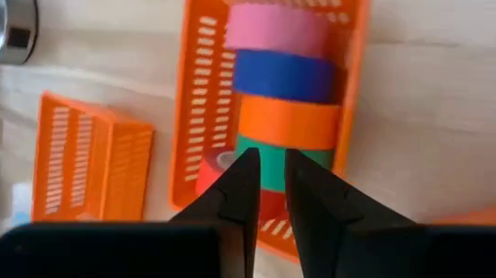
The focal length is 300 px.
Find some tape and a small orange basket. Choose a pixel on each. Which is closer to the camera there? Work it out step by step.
Tape: at (281, 75), depth ≈ 16.0 cm
Small orange basket: at (93, 141), depth ≈ 33.4 cm
Comparison: 16.0 < 33.4
Answer: tape
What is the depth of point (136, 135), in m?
0.268
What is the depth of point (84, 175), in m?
0.337
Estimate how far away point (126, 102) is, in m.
0.310
